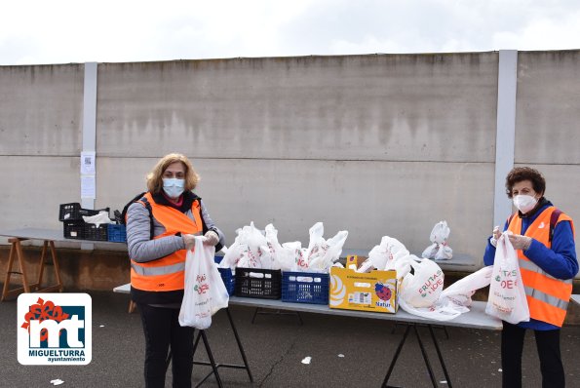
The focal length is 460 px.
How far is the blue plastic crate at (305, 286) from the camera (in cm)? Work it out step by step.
Edge pixels: (281, 286), (329, 289)
Real size ≈ 35.4 cm
Apparent size = √((329 - 281)² + (289 - 286)²) = 48 px
Depth = focal length · real size / apparent size = 460 · 35.4 / 48 = 339.2 cm
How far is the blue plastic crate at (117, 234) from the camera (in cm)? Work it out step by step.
Edge pixels: (107, 233), (126, 233)
Real size ≈ 23.2 cm
Apparent size = 126 - 107 = 19 px
Depth = focal length · real size / apparent size = 460 · 23.2 / 19 = 561.7 cm
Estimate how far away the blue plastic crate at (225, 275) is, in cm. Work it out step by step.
Edge pixels: (216, 253), (233, 294)
Real size ≈ 33.2 cm
Apparent size = √((233 - 216)² + (294 - 253)²) = 44 px
Depth = focal length · real size / apparent size = 460 · 33.2 / 44 = 347.1 cm
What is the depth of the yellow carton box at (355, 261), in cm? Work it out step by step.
Edge pixels: (345, 258), (366, 259)
Real size ≈ 16.2 cm
Apparent size = √((366 - 345)² + (259 - 258)²) = 21 px
Depth = focal length · real size / apparent size = 460 · 16.2 / 21 = 354.9 cm
